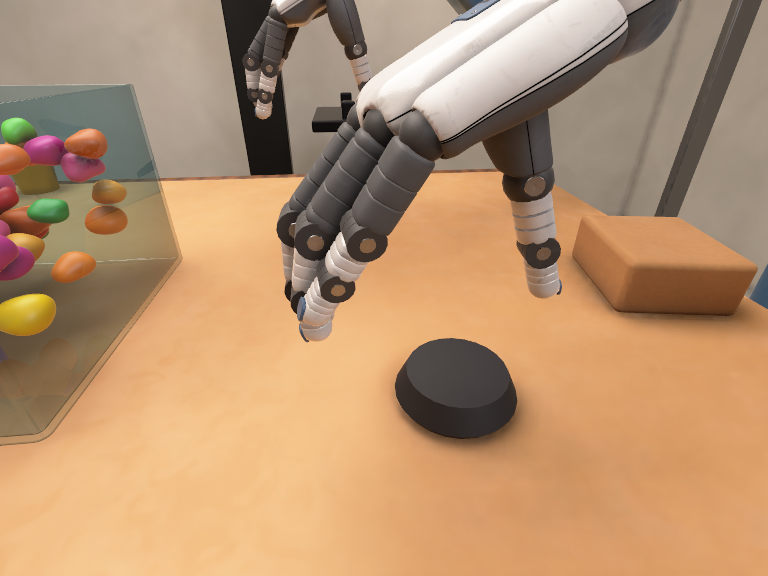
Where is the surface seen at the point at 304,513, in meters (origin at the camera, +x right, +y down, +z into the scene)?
(-0.054, 0.154, 0.270)

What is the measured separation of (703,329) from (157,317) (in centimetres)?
63.6

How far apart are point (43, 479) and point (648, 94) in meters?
3.113

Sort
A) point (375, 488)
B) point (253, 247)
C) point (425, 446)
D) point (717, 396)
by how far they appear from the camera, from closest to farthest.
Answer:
point (375, 488) → point (425, 446) → point (717, 396) → point (253, 247)

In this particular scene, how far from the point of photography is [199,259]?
60.8 centimetres

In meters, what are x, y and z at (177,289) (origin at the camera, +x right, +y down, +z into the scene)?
(-0.277, 0.002, 0.530)

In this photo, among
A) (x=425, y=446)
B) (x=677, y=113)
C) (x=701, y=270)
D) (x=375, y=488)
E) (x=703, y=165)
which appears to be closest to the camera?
(x=375, y=488)

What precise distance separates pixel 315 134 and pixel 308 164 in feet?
0.592

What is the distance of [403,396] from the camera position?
34.2 centimetres

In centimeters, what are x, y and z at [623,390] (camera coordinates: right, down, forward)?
(22.3, 9.6, 36.9)

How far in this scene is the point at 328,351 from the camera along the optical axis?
0.418 meters

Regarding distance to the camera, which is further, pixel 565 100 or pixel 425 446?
pixel 565 100

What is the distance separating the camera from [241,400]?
359 millimetres

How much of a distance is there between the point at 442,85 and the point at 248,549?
284 millimetres

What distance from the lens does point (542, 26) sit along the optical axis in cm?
15.1

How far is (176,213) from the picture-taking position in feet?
2.577

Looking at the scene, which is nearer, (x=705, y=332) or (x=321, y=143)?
(x=705, y=332)

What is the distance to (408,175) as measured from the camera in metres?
0.164

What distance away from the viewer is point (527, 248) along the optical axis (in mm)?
269

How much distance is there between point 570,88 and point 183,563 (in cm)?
33.0

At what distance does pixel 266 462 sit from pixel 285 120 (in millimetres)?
1777

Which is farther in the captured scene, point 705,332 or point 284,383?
point 705,332

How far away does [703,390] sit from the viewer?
36.9 cm
